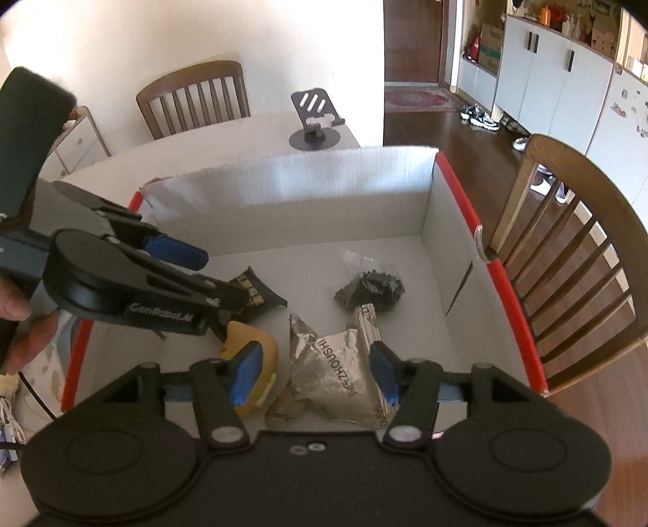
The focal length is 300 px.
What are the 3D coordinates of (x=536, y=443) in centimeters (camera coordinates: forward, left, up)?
(4.3, -4.6, -3.5)

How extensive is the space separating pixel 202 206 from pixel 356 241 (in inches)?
6.30

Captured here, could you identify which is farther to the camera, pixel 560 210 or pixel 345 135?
pixel 560 210

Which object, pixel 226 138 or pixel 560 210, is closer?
pixel 226 138

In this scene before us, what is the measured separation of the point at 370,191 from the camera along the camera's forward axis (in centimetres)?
26.4

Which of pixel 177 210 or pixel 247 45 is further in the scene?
pixel 247 45

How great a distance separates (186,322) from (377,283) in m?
0.161

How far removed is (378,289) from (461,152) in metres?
1.909

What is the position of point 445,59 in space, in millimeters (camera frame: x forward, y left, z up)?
(2149, -1232, 2096)

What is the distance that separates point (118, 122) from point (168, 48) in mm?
416

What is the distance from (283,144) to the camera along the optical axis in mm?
452

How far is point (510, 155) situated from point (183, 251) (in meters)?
2.227

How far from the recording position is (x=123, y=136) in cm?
105.9

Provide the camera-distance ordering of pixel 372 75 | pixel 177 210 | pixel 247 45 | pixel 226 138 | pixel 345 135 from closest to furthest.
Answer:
pixel 177 210
pixel 345 135
pixel 226 138
pixel 247 45
pixel 372 75

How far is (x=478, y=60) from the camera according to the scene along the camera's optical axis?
1.764 m

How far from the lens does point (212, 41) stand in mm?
830

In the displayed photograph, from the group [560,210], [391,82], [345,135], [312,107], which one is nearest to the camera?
[312,107]

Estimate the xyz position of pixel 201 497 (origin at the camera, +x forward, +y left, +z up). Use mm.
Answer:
(38, 20, -37)

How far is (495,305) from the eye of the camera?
160 mm

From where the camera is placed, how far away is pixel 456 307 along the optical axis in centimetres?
22.8

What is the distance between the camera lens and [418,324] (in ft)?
0.835

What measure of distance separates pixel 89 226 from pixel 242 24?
113.9cm

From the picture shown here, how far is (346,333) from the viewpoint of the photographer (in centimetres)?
21.7
